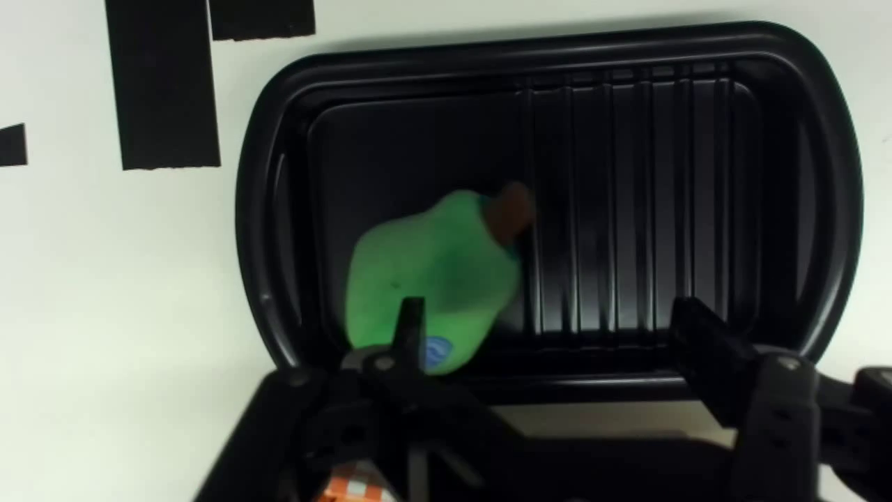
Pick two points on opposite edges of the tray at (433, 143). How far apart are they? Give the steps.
Real span ≈ 15.3 cm
Edges: (535, 38), (564, 402)
Apparent span = √((564 - 535)² + (402 - 38)²) = 365 px
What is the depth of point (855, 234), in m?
0.203
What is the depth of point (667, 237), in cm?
23.6
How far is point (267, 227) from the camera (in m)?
0.230
